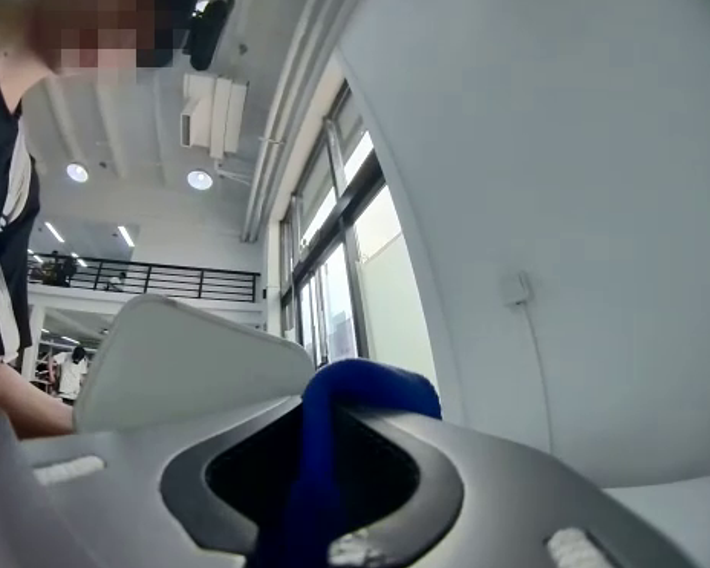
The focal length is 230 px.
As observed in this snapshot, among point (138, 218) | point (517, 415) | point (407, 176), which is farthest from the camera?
point (138, 218)

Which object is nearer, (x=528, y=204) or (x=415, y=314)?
(x=528, y=204)

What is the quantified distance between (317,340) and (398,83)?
7.832 ft

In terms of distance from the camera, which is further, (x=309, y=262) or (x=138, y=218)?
(x=138, y=218)

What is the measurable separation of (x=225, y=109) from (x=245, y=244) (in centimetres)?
300.0

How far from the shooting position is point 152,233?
12.374ft

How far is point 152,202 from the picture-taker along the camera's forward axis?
3.77 meters

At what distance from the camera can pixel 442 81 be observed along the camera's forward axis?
841 millimetres

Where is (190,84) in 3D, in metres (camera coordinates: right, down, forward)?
(-2.347, -3.055, 2.325)

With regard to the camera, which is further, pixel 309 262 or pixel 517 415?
pixel 309 262

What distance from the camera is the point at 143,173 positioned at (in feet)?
11.09

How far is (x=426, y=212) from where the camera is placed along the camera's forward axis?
96.4 cm

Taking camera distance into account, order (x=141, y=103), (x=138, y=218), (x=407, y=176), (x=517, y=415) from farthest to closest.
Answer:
(x=138, y=218) → (x=141, y=103) → (x=407, y=176) → (x=517, y=415)

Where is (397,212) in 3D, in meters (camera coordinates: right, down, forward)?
(0.206, -0.344, 1.099)

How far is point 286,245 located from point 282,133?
2.05 meters

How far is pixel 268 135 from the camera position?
10.377 ft

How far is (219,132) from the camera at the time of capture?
3.19 m

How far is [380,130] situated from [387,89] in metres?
0.29

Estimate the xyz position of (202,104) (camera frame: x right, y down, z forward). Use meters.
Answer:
(-2.313, -2.903, 2.674)

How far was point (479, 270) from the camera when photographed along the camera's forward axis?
0.74m

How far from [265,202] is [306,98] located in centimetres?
242.7

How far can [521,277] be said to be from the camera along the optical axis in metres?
0.62

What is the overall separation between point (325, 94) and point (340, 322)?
2893 millimetres
